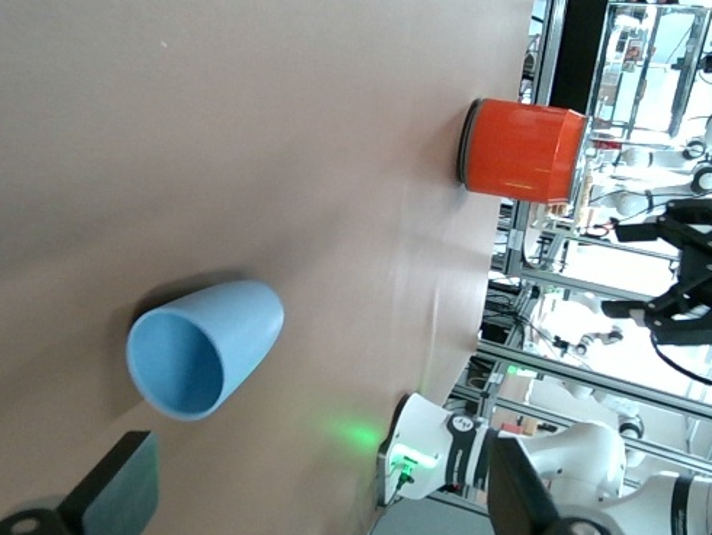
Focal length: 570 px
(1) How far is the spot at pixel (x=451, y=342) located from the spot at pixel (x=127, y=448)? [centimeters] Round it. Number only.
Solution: 123
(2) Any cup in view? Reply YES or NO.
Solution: YES
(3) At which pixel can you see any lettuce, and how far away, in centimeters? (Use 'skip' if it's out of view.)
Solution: skip
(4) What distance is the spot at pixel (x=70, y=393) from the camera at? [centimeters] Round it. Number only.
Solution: 35
